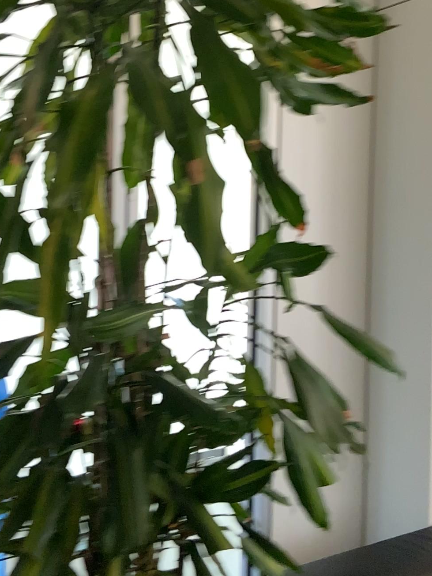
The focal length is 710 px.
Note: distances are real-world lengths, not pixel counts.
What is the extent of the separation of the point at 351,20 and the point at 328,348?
47.6 inches

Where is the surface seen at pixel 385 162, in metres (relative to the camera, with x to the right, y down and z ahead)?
(0.51, -0.38, 2.10)

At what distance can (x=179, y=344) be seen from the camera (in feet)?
4.28

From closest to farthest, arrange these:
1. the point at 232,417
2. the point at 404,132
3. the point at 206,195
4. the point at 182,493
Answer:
the point at 206,195
the point at 182,493
the point at 232,417
the point at 404,132

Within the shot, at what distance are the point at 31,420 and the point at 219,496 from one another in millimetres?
318

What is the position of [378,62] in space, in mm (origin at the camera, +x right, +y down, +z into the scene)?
(493, -682, 2108)

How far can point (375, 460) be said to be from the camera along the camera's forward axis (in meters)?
2.14

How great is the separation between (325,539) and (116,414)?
1.20m

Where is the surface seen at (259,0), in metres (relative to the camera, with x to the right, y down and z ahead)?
(0.06, -0.41, 0.98)

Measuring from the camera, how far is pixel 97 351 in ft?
3.82

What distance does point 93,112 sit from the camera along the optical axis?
2.68ft

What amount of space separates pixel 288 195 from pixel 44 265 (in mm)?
560

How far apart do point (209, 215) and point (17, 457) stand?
43 centimetres

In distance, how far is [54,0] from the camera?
973 millimetres

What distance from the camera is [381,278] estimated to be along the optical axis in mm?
2140

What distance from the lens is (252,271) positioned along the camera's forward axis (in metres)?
1.00

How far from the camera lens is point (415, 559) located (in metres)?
1.75

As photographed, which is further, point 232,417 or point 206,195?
point 232,417

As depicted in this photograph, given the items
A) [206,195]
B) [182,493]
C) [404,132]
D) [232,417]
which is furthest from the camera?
[404,132]

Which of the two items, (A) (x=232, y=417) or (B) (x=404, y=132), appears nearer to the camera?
(A) (x=232, y=417)

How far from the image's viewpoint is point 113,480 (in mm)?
1094

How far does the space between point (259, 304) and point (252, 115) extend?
1075mm
